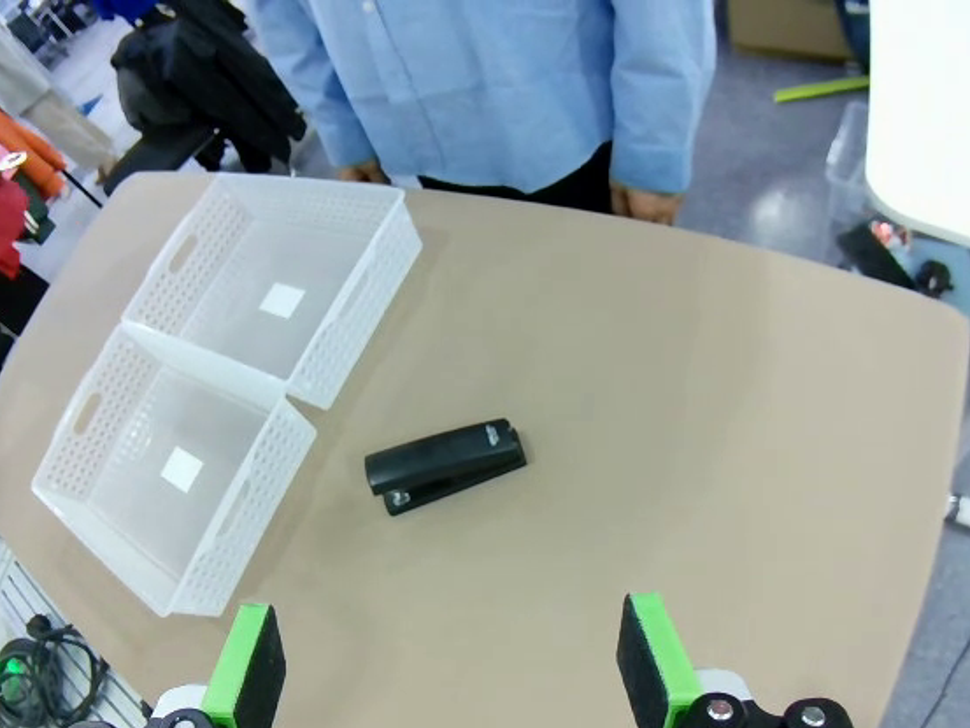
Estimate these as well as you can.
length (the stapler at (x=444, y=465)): 11cm
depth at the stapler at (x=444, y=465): 46cm
